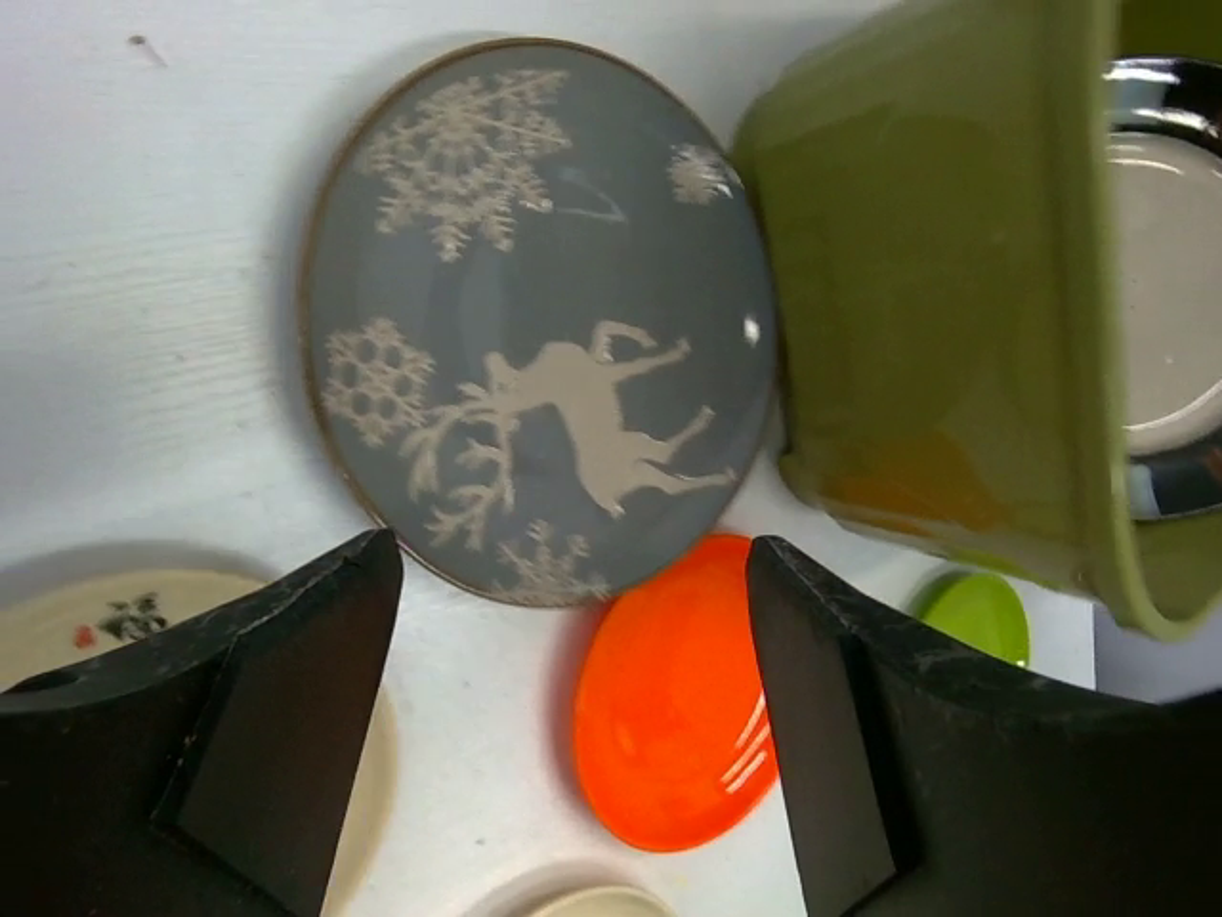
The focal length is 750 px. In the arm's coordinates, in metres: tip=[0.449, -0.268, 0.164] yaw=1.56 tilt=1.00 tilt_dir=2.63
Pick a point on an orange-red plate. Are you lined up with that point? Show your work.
Orange-red plate: pixel (673, 734)
Spot straight below the gripper: (353, 499)
Gap right in the image ≈ 0.152 m
Gap up in the image ≈ -0.122 m
Image right, in the arm's axes = (cos(yaw), sin(yaw)) = (cos(1.56), sin(1.56)) = (0.011, 1.000)
Image up, in the arm's axes = (-sin(yaw), cos(yaw)) = (-1.000, 0.011)
Move = gap right · image right + gap up · image up = 0.152 · (0.011, 1.000) + (-0.122) · (-1.000, 0.011) = (0.124, 0.151) m
New position = tip + move = (0.449, -0.268) + (0.124, 0.151) = (0.573, -0.117) m
Distance to move = √(0.124² + 0.151²) = 0.195 m
Lined up (within 0.02 m)? 0.195 ≥ 0.02, so no
